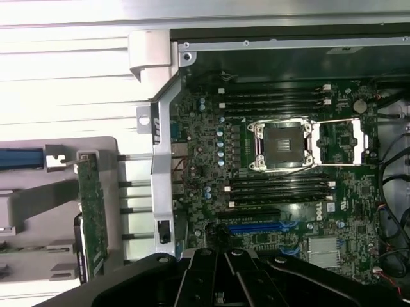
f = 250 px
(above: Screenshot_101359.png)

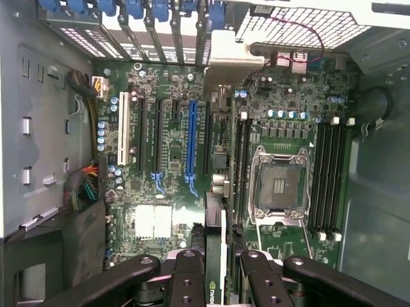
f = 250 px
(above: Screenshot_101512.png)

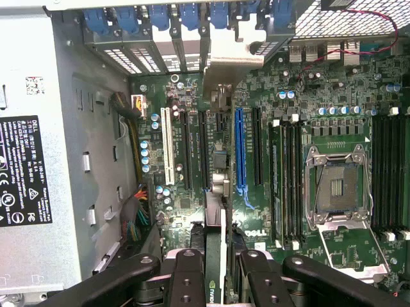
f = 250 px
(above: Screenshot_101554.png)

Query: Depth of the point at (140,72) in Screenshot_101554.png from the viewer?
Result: 27.6 cm, roughly.
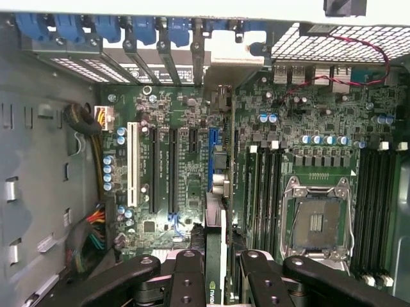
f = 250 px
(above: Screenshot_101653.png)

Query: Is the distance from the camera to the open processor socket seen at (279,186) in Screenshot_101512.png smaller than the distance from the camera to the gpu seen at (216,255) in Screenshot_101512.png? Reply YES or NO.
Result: NO.
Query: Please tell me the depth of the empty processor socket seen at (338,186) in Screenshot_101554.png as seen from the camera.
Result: The camera is 30.7 cm from the empty processor socket seen at (338,186) in Screenshot_101554.png.
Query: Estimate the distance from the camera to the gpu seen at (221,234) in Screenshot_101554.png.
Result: It's roughly 12.8 cm from the lens.
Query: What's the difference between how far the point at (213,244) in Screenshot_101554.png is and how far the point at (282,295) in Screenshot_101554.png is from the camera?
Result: Roughly 5.0 cm.
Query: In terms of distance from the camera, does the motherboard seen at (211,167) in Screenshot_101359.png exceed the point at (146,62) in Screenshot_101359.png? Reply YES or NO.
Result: YES.
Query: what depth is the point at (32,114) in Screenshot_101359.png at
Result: Roughly 37.1 cm from the viewpoint.
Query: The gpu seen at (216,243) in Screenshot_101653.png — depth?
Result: Somewhere near 12.5 cm.
